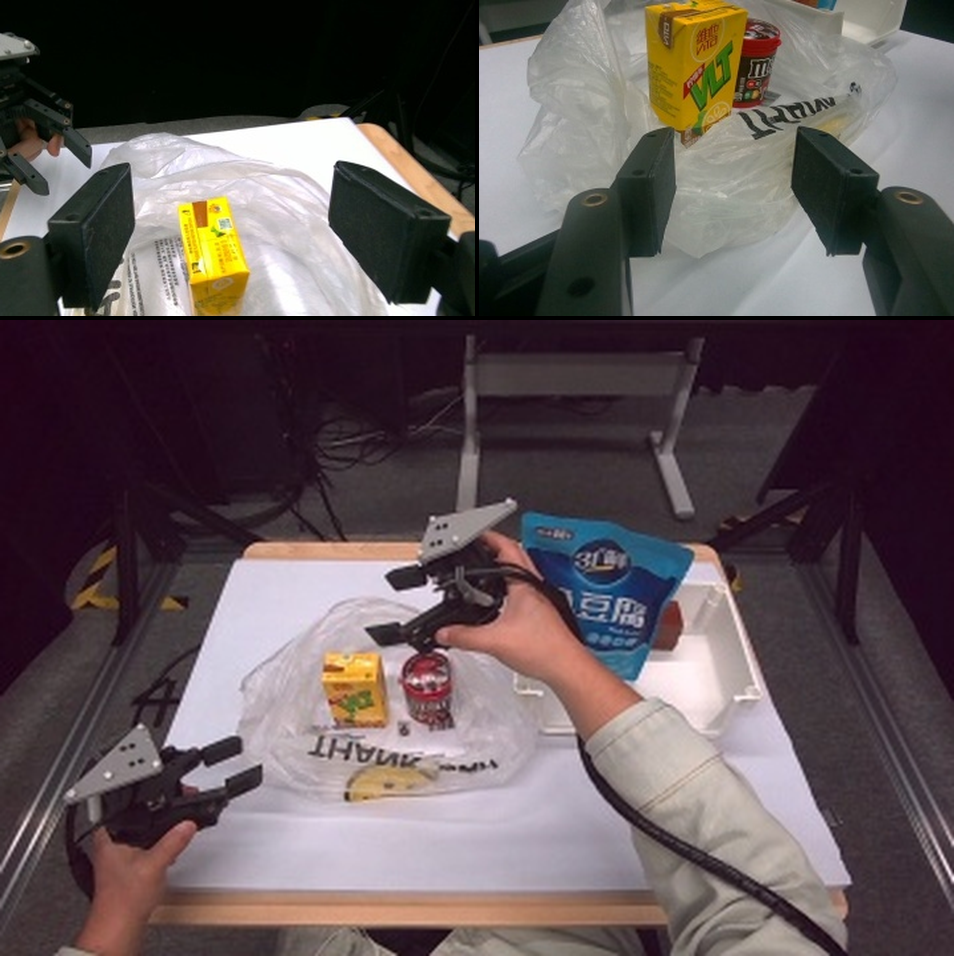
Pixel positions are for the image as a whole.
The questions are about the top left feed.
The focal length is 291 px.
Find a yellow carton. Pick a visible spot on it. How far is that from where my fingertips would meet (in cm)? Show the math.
Where the fingertips would meet: pixel (230, 181), depth: about 11.2 cm
Yellow carton: pixel (212, 263), depth: about 19.0 cm
Ahead = object depth - fingertip depth = 19.0 - 11.2 = 7.8 cm
Right of the fingertips: about -0.5 cm
Down from the fingertips: about 5.9 cm
Distance = sqrt(ahead^2 + right^2 + down^2) = sqrt(7.8^2 + (-0.5)^2 + 5.9^2) = 9.8 cm
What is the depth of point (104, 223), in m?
0.072
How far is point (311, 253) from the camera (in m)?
0.284
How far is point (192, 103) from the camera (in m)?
1.276
